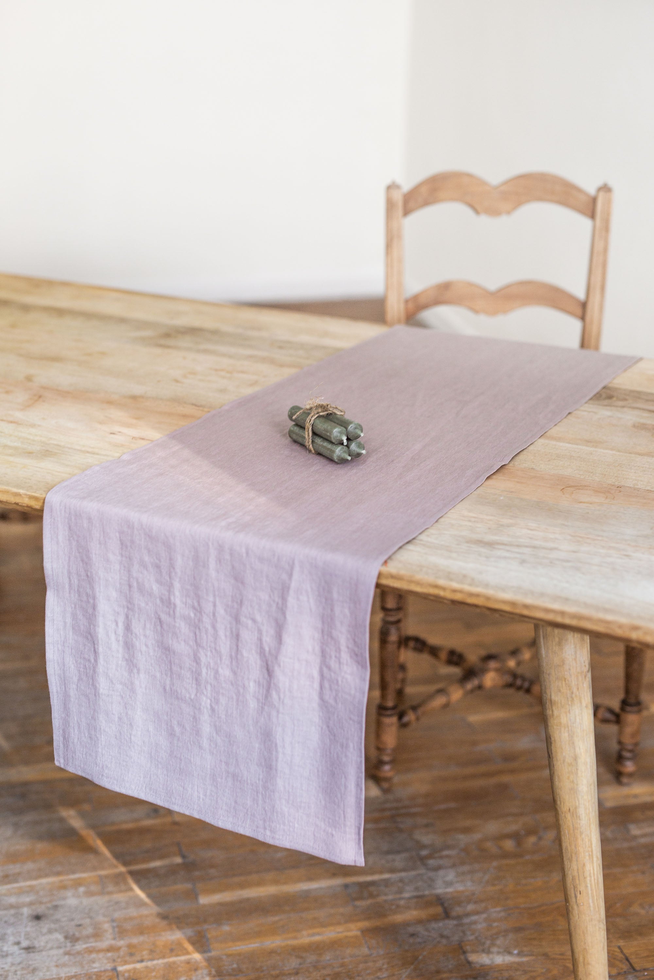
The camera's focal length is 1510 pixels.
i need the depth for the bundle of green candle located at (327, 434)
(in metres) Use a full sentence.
The range from the camera to the bundle of green candle located at (327, 434) is 1.891 metres.
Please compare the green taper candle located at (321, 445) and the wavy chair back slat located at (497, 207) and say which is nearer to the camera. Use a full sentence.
In the comparison between the green taper candle located at (321, 445) and the wavy chair back slat located at (497, 207), the closer to the camera is the green taper candle.
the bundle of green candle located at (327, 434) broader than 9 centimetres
no
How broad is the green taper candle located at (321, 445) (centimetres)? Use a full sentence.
The physical width of the green taper candle located at (321, 445) comes out to 1.8 centimetres.
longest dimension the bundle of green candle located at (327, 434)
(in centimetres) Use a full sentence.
Based on the photo, the length of the bundle of green candle located at (327, 434) is estimated at 10.4 centimetres.
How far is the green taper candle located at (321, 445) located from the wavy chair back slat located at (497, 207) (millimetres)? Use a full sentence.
The green taper candle located at (321, 445) and the wavy chair back slat located at (497, 207) sit about 881 millimetres from each other.
